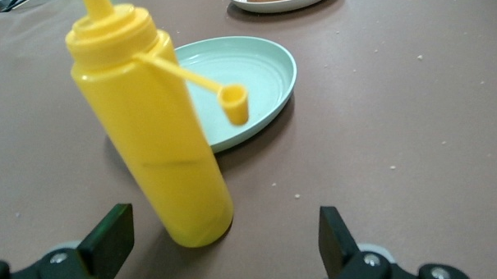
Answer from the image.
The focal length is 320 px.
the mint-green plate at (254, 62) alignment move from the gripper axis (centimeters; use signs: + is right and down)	(1.8, -7.5)
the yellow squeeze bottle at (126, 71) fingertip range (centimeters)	8.8
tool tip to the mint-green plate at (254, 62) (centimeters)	23.0
